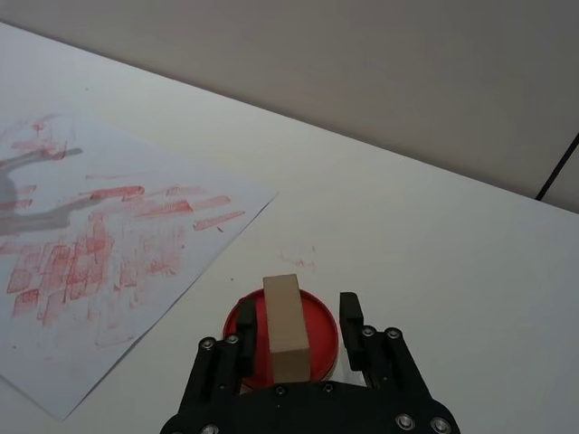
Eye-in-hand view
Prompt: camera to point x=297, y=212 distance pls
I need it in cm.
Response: 28.4 centimetres

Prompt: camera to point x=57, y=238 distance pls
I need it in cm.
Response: 24.7 centimetres

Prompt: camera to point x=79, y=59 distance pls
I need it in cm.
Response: 49.8 centimetres

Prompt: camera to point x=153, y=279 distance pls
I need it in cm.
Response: 22.5 centimetres

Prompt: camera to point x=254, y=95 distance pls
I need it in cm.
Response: 43.6 centimetres

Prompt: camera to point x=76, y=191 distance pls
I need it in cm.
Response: 28.5 centimetres

